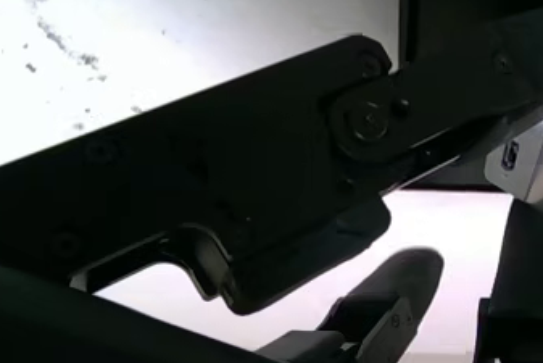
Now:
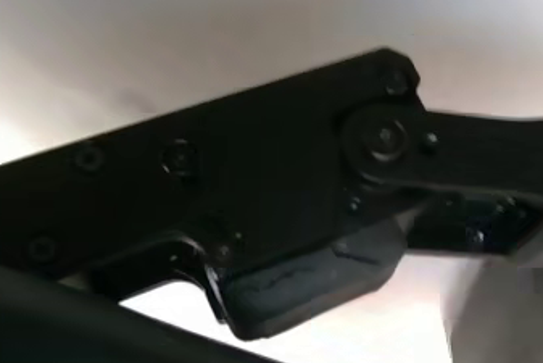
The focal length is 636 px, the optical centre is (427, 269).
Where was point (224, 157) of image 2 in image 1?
on the gripper
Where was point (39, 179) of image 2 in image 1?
on the gripper
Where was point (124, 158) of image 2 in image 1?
on the gripper
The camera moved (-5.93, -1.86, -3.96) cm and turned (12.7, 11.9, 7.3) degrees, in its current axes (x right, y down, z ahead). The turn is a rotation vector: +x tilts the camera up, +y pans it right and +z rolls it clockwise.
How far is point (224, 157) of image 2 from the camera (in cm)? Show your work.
In image 1: it moves with the camera, so can't triangulate
Depth by eye ≈ 7.9 cm
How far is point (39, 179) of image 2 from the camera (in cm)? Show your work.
In image 1: it moves with the camera, so can't triangulate
Depth by eye ≈ 7.1 cm
